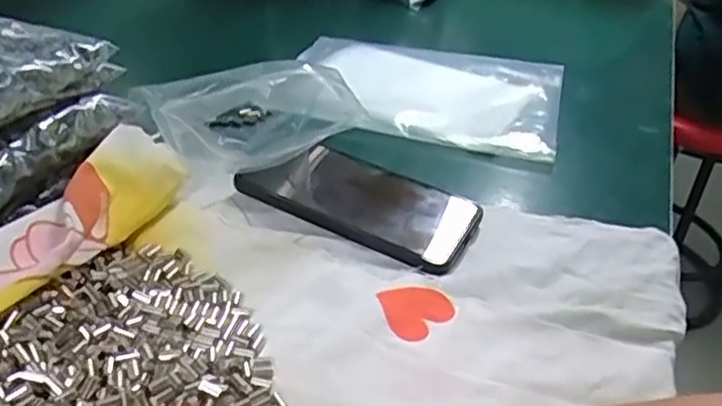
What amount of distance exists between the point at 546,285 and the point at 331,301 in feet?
0.449

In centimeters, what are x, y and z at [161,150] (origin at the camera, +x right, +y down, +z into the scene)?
(-13.3, -3.5, 46.6)

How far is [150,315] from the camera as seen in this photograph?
0.374 meters

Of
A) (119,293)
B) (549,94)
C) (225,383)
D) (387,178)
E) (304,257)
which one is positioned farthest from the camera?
(549,94)

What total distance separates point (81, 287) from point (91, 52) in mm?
169

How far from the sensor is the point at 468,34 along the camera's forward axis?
1.098 meters

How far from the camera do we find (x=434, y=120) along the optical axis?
604 mm

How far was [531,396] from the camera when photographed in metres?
0.361

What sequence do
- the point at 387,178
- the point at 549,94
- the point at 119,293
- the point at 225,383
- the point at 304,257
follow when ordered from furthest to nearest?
the point at 549,94, the point at 387,178, the point at 304,257, the point at 119,293, the point at 225,383

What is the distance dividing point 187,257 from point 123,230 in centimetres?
4.3

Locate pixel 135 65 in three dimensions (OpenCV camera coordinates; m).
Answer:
(-0.342, -0.209, 1.057)

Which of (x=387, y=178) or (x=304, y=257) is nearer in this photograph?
(x=304, y=257)

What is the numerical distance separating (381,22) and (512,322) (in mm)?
570

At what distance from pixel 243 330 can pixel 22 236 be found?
133 millimetres

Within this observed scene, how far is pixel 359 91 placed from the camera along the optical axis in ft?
2.372

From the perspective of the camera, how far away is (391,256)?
445 millimetres

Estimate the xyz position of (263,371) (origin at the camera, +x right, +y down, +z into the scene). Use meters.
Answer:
(-0.050, 0.086, 0.357)

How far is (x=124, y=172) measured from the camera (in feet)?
1.456

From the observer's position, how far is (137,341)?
0.351 meters

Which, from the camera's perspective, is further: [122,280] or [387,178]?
[387,178]

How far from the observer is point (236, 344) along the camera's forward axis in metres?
0.371

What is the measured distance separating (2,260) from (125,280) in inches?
2.53

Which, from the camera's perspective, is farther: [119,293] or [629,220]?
[629,220]
